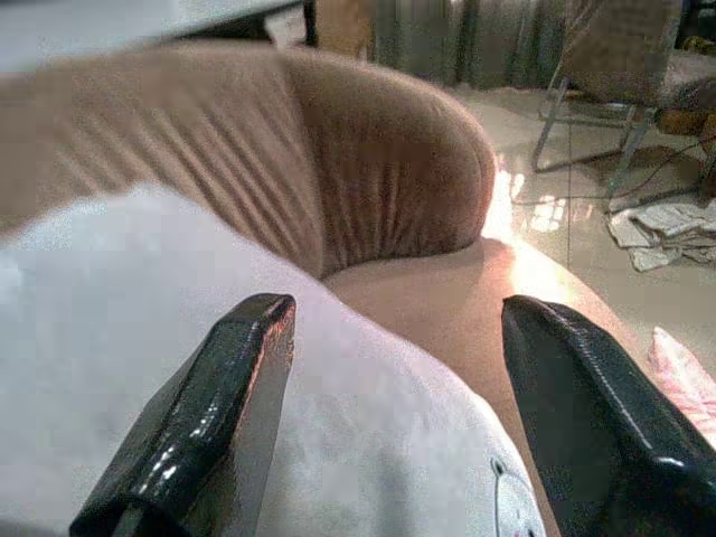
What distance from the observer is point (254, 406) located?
0.234ft

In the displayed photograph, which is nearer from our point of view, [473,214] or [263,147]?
[263,147]

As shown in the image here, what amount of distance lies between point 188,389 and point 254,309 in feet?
0.070

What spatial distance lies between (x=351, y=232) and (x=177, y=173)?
11.35 inches

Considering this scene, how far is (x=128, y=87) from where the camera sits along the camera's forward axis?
1.708 feet

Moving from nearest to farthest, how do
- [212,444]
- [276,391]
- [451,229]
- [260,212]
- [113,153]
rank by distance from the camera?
[212,444]
[276,391]
[113,153]
[260,212]
[451,229]

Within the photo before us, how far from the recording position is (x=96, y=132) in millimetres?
476

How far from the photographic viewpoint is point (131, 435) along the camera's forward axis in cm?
6.4

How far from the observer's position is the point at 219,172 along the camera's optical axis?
571 millimetres

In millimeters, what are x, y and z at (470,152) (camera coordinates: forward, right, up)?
(711, 170, 185)

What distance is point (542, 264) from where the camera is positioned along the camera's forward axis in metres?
0.723

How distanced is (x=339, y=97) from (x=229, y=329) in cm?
63.7

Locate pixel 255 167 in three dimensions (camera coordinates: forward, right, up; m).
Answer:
(0.611, -0.138, 0.140)

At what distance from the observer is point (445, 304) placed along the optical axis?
637mm

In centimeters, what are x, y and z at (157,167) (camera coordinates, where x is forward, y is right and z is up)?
(51.1, -22.5, 11.7)

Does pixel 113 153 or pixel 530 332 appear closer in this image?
pixel 530 332

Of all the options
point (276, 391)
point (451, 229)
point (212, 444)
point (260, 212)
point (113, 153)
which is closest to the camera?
point (212, 444)

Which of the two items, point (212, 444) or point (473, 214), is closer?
point (212, 444)

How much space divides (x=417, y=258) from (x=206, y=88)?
402 mm

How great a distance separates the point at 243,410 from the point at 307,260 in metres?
0.633

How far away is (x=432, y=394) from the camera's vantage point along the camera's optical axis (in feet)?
0.927

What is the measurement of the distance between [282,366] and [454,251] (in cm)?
71.2

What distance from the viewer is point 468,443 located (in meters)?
0.281
